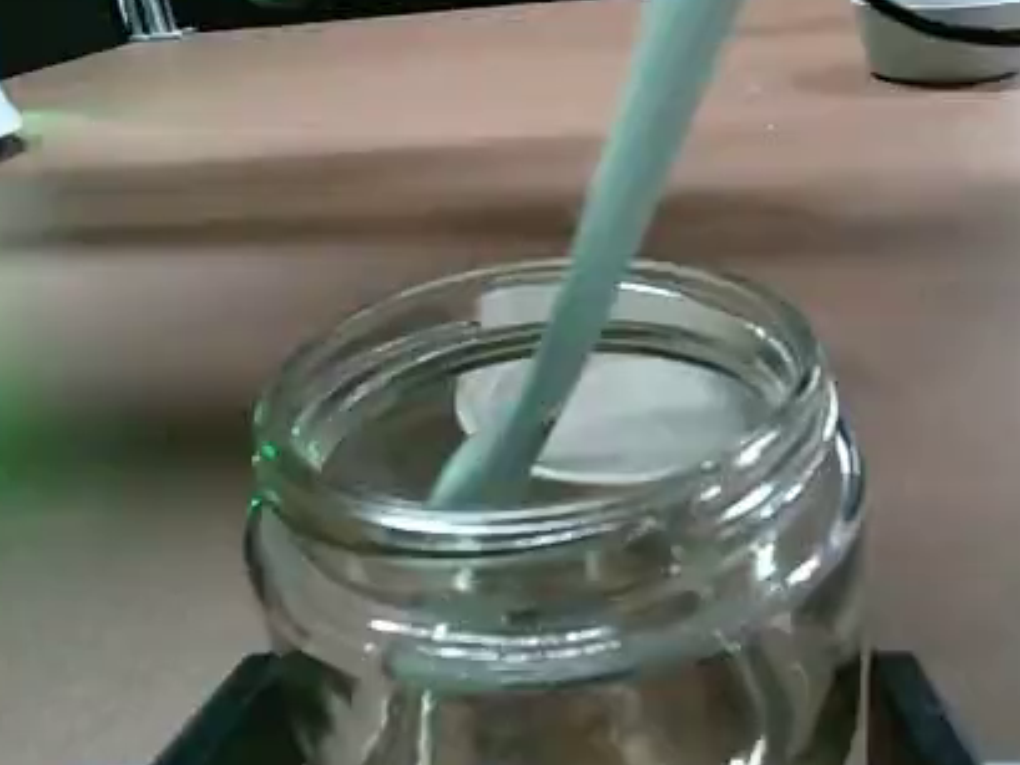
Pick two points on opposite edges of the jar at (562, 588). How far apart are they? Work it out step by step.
Actual size ~ 7.9 cm
Edge pixels: (255, 588), (859, 588)
Size in pixels = 859 - 255 = 604 px
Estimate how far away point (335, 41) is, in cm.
102.6
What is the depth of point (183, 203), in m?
0.483
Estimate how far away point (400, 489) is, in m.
0.136
